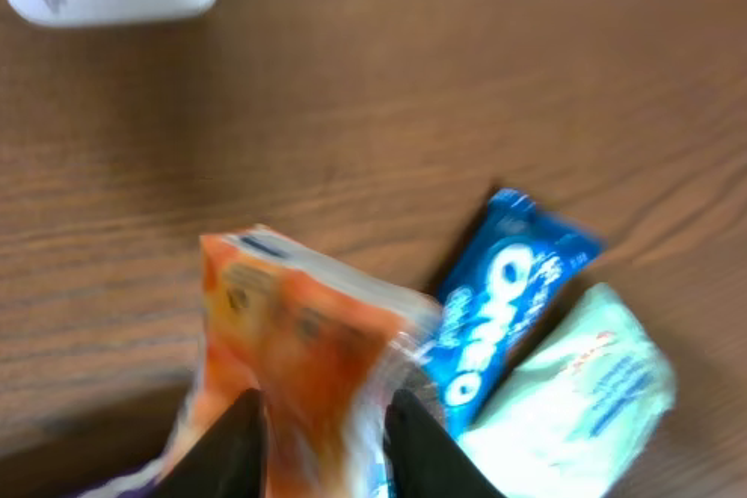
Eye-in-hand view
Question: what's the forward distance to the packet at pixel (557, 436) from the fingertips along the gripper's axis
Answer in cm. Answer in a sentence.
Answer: The approach-axis offset between the TCP and the packet at pixel (557, 436) is 11.5 cm.

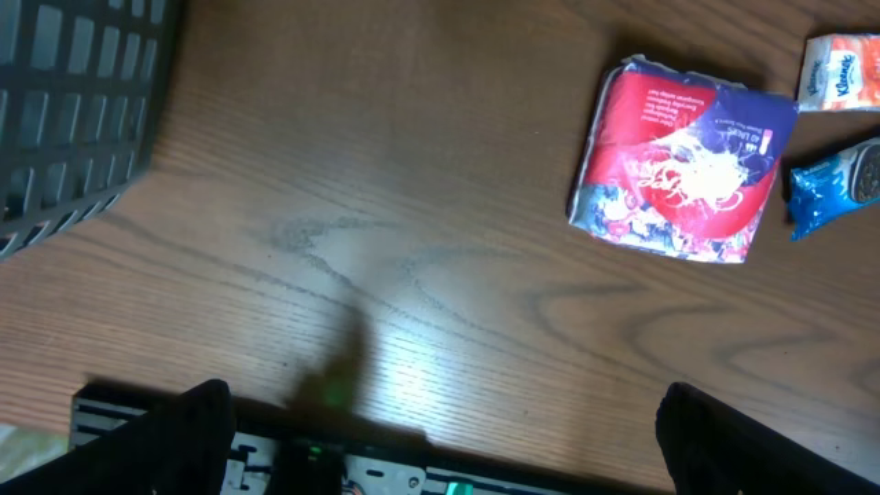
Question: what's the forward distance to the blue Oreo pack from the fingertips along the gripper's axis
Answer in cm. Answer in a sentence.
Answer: The approach-axis offset between the TCP and the blue Oreo pack is 26.4 cm.

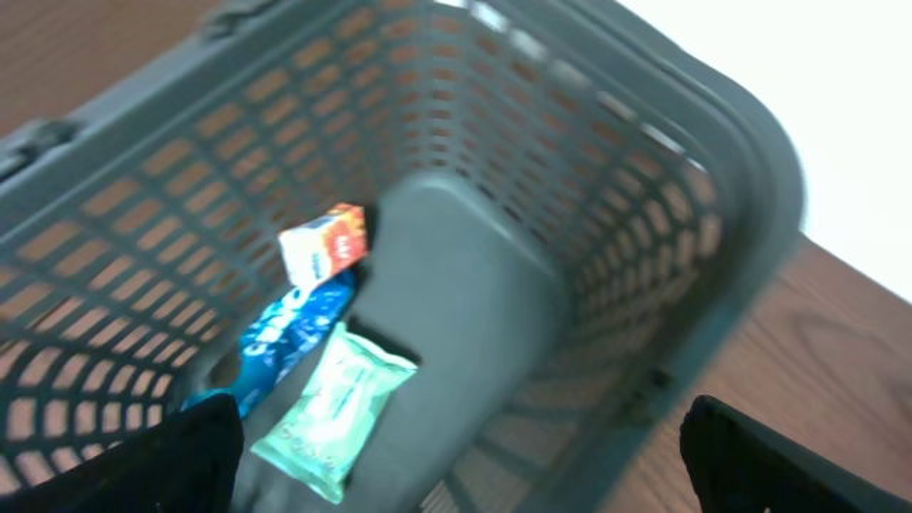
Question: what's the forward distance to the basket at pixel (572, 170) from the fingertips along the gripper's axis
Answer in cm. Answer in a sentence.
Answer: The approach-axis offset between the TCP and the basket is 28.0 cm.

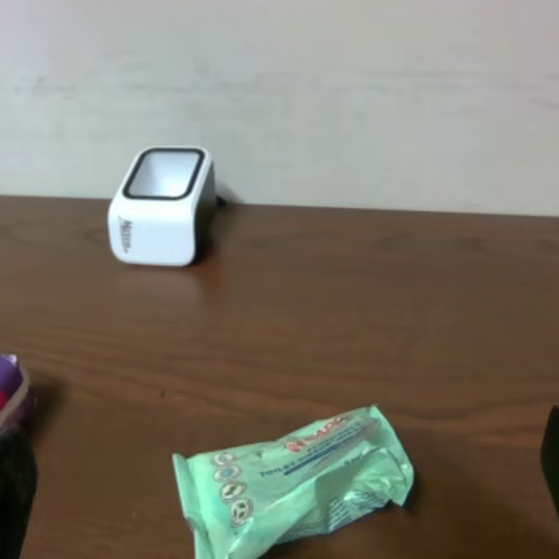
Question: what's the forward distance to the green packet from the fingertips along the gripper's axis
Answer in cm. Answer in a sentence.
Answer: The approach-axis offset between the TCP and the green packet is 10.7 cm.

